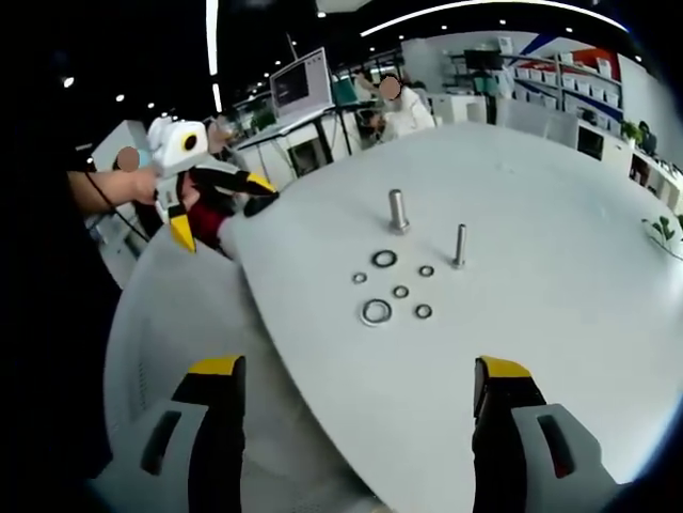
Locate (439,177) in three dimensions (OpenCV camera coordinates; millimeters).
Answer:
(193, -180, 439)

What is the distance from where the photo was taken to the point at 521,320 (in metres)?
0.180

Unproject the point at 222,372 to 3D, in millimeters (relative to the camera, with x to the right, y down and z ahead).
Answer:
(-55, 48, 79)

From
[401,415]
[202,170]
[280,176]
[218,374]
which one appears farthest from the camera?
[280,176]

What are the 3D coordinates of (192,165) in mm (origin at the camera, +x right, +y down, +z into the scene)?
(-203, -125, 224)

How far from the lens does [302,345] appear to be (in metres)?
0.231

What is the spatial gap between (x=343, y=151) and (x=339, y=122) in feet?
1.007

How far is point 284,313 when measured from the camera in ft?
0.887

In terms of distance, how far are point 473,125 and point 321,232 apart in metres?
0.932

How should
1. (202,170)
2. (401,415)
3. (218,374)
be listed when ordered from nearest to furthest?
1. (218,374)
2. (401,415)
3. (202,170)

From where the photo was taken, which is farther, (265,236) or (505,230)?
(265,236)

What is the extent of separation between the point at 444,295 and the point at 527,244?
6.28 inches

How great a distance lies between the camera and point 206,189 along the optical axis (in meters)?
0.280

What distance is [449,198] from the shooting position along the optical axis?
371 mm

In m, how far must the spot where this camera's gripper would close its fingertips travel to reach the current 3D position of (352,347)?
0.094

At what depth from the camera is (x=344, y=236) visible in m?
0.357

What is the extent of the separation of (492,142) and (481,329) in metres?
0.701

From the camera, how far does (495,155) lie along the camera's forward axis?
1.595 feet

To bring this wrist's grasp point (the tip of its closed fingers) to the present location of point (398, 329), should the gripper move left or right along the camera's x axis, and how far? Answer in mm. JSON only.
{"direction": "right", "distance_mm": 46}

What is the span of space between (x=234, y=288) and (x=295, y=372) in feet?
0.651

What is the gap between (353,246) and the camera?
0.333 m

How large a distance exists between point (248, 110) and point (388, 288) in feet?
15.463

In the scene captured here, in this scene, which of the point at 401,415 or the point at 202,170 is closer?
the point at 401,415

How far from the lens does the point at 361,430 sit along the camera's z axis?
153mm

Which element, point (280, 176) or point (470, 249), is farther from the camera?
point (280, 176)

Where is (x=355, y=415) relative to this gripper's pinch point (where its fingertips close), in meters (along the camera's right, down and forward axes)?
(0.002, 0.071, 0.039)

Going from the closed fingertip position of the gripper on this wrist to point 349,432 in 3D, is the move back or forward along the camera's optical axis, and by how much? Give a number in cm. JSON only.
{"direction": "forward", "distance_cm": 2.8}
